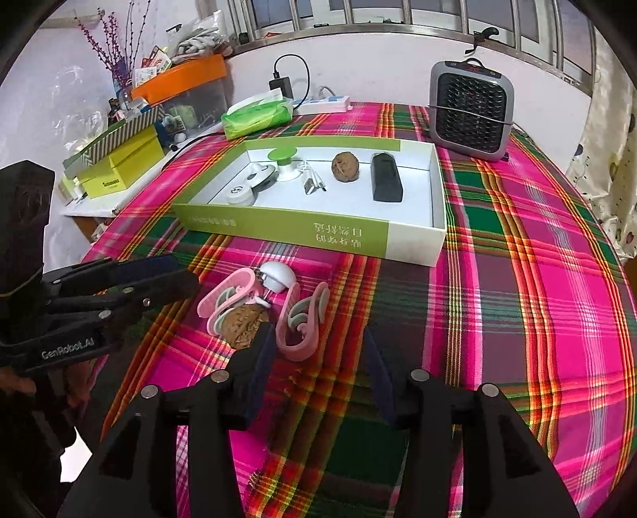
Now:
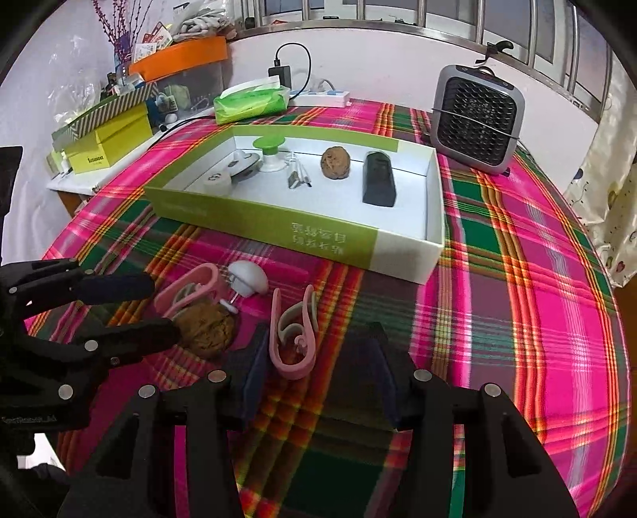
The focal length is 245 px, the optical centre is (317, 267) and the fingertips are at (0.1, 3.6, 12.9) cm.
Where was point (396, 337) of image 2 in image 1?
[414, 314]
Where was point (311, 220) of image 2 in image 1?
[330, 220]
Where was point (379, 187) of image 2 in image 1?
[387, 185]
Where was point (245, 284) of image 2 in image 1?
[276, 281]
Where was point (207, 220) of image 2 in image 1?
[234, 229]
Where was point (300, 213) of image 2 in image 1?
[319, 214]
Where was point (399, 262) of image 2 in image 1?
[410, 249]
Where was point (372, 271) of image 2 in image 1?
[388, 259]
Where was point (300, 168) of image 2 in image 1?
[314, 175]
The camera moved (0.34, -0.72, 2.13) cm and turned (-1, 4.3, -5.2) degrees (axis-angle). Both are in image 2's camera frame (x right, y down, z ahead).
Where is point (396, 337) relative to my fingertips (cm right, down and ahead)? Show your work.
Match in image 1: (414, 314)
Lens distortion: small
Without the rotation = (414, 314) rotated by (1, -4.3, 5.2) degrees = (389, 316)
Shift in y = 316 - 337 = -21 px
Pixels from centre = 316 - 267 = 49 px
Depth = (focal length × move down - pixels from centre × move ahead) / shift = (245 × (-0.72) - 49 × 2.13) / (-21) = (-176.4 - 104.37) / (-21) = -280.77 / (-21) = 13.4 cm
Right of the camera ≈ 4.6 cm
Down from the camera ≈ 4.1 cm
Offset = (right, down, depth) - fingertips = (4.6, 4.1, 13.4) - (0.1, 3.6, 12.9) = (4.5, 0.5, 0.5) cm
If I closed now, would that point be between the fingertips? maybe
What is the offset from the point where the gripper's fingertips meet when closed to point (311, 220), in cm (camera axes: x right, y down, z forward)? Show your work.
Match in image 1: (330, 220)
Lens distortion: small
Without the rotation = (330, 220) rotated by (1, -4.3, 5.2) degrees = (316, 216)
Shift in x = 316 - 311 = 5 px, too small to triangulate
Depth ≈ 13.6 cm
Right of the camera = (x - centre x) × depth / focal length = (311 - 317) × 13.6 / 245 = -0.3 cm
Down from the camera = (y - centre y) × depth / focal length = (220 - 267) × 13.6 / 245 = -2.6 cm
Offset = (right, down, depth) - fingertips = (-0.3, -2.6, 13.6) - (0.1, 3.6, 12.9) = (-0.4, -6.2, 0.7) cm
If I closed now, would that point be between the fingertips? no
